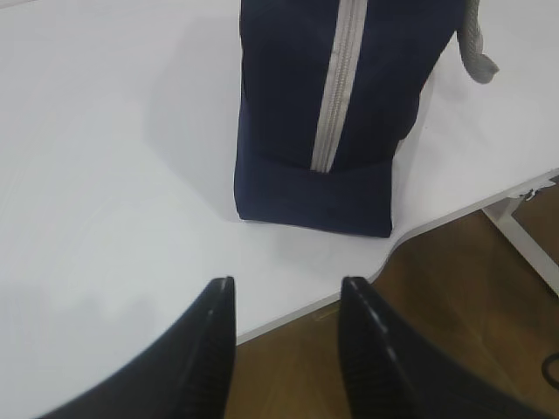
**In the wrist image, what vertical offset does the bag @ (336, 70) have from the end effector's pointing axis?**
51 mm up

**How far ahead along the tool axis is the bag from the TCP?**
around 154 mm

**How far left/right must the TCP travel to sit in line with the bag?**
29 mm right

